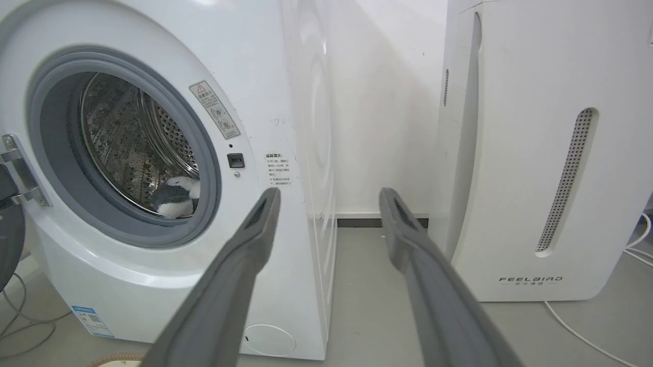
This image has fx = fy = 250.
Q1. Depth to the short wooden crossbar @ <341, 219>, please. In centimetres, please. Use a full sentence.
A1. I'd need a view that shows the short wooden crossbar, and this one doesn't.

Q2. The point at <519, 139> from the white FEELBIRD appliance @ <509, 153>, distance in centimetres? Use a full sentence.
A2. As the crow flies, the point at <519, 139> to the white FEELBIRD appliance @ <509, 153> is 2.8 cm.

